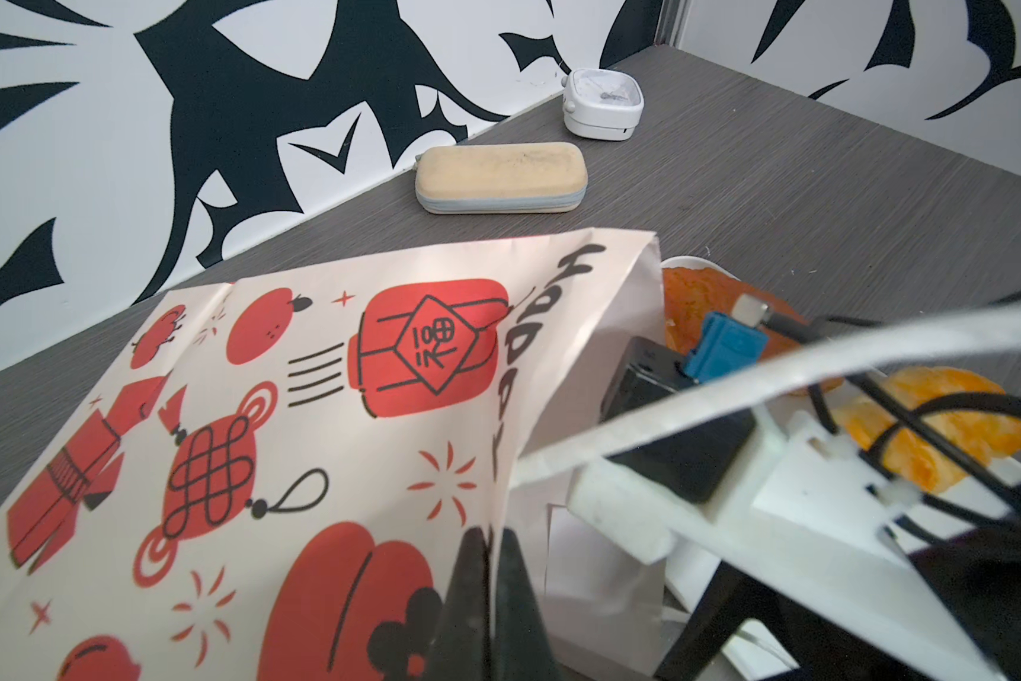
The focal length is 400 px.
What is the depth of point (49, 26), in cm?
28.2
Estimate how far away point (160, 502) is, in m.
0.167
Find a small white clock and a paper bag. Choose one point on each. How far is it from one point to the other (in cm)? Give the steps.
Small white clock: at (604, 102), depth: about 46.9 cm
Paper bag: at (220, 544), depth: about 14.4 cm
Gap across the image: about 40.0 cm
Depth gap = 46.9 - 14.4 = 32.5 cm
Straight-line distance = sqrt(gap across the image^2 + depth gap^2) = sqrt(40.0^2 + 32.5^2) = 51.5 cm
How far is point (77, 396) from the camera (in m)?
0.329
